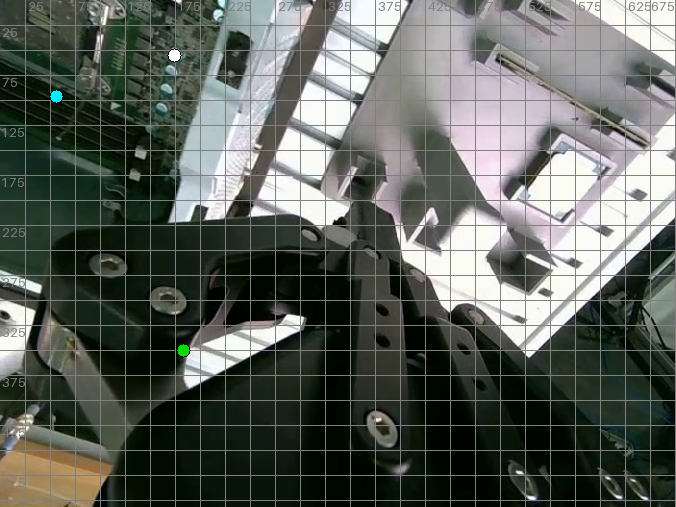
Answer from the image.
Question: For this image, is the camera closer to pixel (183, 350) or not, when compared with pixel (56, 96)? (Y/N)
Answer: Y.

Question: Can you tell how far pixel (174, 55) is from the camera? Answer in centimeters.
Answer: 28.8

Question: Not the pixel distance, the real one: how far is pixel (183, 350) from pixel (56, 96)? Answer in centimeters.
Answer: 32.8

